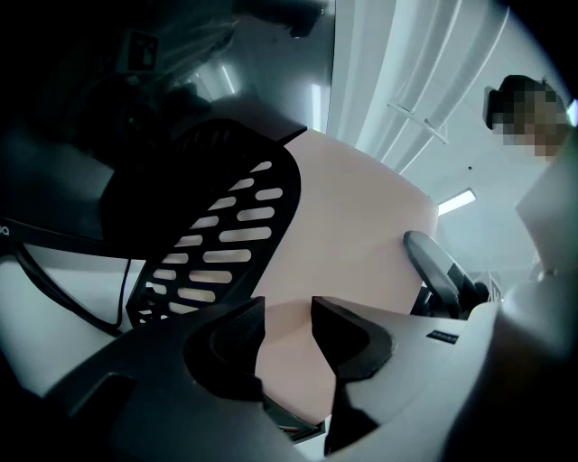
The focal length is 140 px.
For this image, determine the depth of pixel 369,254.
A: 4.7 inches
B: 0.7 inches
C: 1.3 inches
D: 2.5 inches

A

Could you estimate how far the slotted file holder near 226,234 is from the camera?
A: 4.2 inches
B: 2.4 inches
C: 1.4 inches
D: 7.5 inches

A

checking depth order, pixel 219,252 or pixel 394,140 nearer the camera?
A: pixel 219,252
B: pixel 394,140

A

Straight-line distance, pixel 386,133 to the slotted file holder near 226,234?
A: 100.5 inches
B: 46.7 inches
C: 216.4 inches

B

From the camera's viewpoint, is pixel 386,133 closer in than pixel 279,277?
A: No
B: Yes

A

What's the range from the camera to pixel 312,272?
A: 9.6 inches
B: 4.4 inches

B

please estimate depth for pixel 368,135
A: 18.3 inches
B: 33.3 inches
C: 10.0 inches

B

